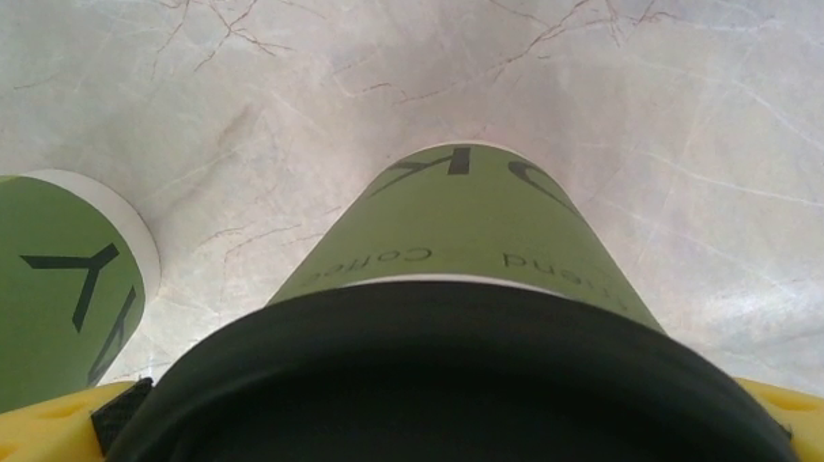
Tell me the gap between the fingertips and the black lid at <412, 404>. 42mm.
